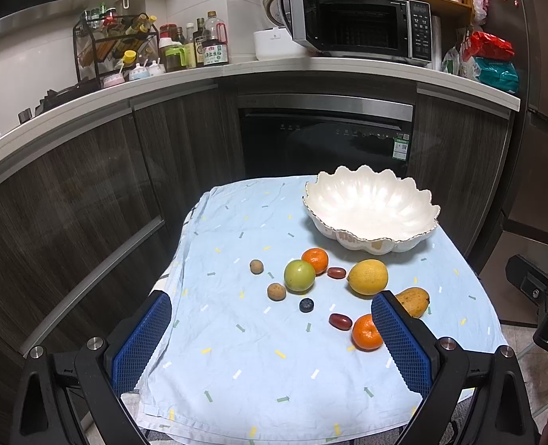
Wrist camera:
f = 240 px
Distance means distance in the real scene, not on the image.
Quick check: how far is the spot at pixel (361, 33) from the spot at pixel (232, 110)?
approx. 576 millimetres

Does the spot at pixel (473, 225) fall at a range of less than 400 millimetres from the camera?
no

Does the spot at pixel (222, 303) sit beyond the 260 millimetres mark from the camera?
yes

